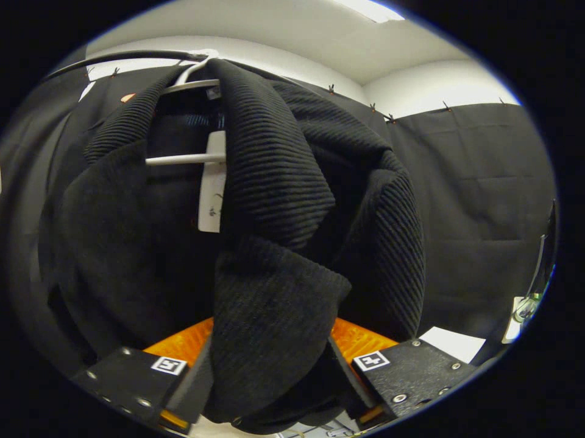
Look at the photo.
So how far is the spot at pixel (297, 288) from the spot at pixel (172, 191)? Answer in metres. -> The distance of the spot at pixel (297, 288) from the spot at pixel (172, 191) is about 0.136 metres.
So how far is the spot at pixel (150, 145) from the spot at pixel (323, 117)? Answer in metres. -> The distance of the spot at pixel (150, 145) from the spot at pixel (323, 117) is about 0.162 metres.
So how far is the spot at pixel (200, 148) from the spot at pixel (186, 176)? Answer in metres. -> The distance of the spot at pixel (200, 148) from the spot at pixel (186, 176) is about 0.036 metres.
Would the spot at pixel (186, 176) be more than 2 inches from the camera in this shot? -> Yes
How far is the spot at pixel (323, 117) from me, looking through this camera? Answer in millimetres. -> The depth of the spot at pixel (323, 117) is 140 millimetres.
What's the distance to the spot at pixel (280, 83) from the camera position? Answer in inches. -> The camera is separated from the spot at pixel (280, 83) by 5.7 inches.
